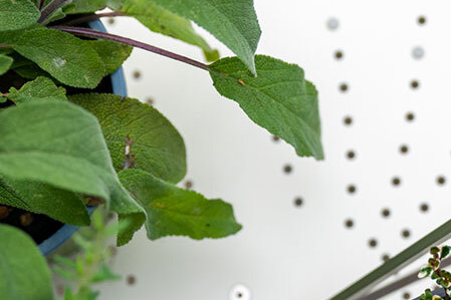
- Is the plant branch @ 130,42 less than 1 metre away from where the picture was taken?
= yes
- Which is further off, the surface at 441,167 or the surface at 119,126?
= surface at 441,167
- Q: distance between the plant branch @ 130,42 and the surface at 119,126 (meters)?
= 0.034
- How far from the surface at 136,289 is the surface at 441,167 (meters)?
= 0.157
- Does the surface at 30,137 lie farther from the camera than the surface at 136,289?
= no
